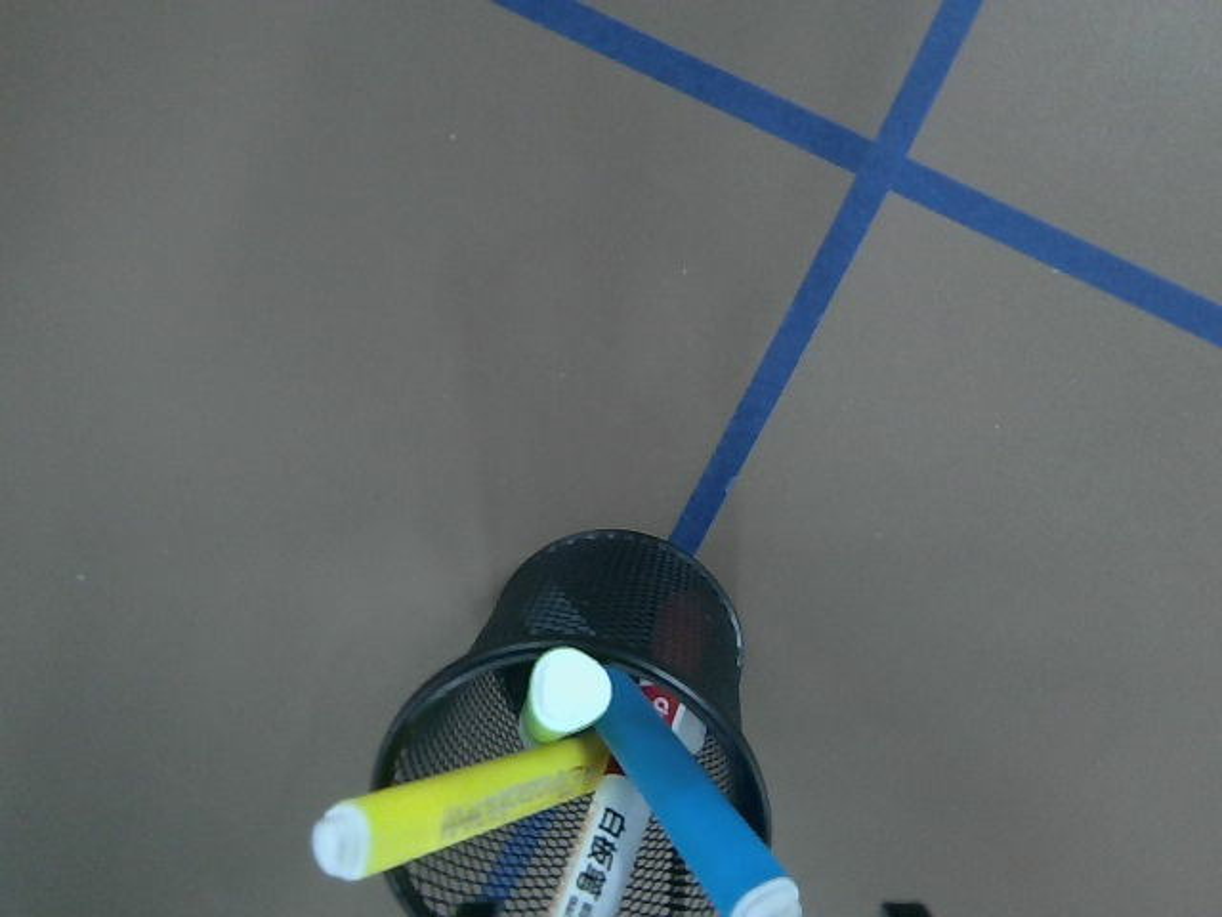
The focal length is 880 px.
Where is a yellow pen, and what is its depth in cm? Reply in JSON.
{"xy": [367, 835], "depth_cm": 13.5}
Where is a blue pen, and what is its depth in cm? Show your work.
Location: (736, 868)
Edge pixels: (661, 823), (715, 784)
Size in pixels = √((715 - 661)² + (823 - 784)²) = 67 px
Physical size ≈ 1.2 cm
Depth = focal length · physical size / size in pixels = 880 · 1.2 / 67 = 15.8 cm
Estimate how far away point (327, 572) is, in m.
0.288
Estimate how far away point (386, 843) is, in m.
0.138
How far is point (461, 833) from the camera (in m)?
0.155
